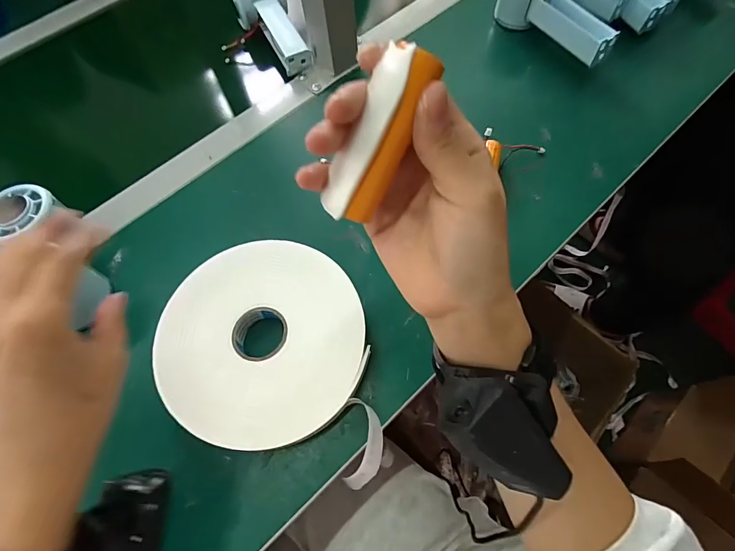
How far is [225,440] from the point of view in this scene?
281 millimetres

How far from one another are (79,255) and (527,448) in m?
0.243

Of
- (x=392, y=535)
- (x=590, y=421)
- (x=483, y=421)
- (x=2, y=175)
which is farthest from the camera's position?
(x=2, y=175)

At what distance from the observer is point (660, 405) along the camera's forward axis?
0.910 meters

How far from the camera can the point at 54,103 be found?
0.885 m

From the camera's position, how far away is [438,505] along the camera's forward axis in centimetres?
42.7

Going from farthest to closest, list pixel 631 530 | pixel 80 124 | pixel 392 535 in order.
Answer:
pixel 80 124 → pixel 392 535 → pixel 631 530

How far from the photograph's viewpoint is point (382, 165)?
16.8cm

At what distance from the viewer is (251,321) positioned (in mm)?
328

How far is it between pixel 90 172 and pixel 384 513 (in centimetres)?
112.0

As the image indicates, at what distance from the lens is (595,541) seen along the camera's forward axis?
0.217 metres

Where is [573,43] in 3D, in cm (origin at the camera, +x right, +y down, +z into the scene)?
(21.9, -24.8, 42.2)

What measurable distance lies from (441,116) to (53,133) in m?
1.113

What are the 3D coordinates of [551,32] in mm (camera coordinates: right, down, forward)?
(205, -270, 441)

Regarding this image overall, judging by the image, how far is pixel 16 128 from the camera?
83.4 cm

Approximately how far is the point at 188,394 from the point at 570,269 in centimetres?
109.0

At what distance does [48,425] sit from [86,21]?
24.16 inches

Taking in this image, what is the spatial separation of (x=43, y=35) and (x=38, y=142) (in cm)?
48.9

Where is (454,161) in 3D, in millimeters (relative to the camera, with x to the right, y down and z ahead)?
(36, -48, 166)

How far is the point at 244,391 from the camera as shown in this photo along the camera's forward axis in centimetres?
29.2

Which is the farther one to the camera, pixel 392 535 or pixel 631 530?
pixel 392 535

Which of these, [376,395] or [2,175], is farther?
[2,175]
